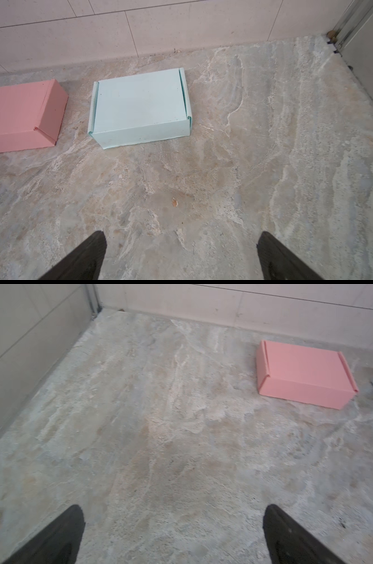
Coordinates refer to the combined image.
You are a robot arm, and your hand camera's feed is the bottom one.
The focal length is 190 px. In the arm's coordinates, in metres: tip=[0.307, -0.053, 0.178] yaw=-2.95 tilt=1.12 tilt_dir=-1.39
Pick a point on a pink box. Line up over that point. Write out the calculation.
Pink box: pixel (303, 375)
Going straight down, the gripper lands at: (167, 542)
Offset right in the picture ~ 0.243 m
Offset up in the picture ~ 0.228 m
Picture right, in the arm's axes = (cos(yaw), sin(yaw)) = (cos(-2.95), sin(-2.95)) = (-0.982, -0.190)
Picture up, in the arm's axes = (-sin(yaw), cos(yaw)) = (0.190, -0.982)
Move = offset right * picture right + offset up * picture up = 0.243 * (-0.982, -0.190) + 0.228 * (0.190, -0.982) = (-0.195, -0.270) m
Target = tip + move = (0.307, -0.053) + (-0.195, -0.270) = (0.112, -0.323) m
Length of the move = sqrt((-0.195)**2 + (-0.270)**2) = 0.333 m
Lined up before moving (within 0.02 m)? 0.333 >= 0.02, so no
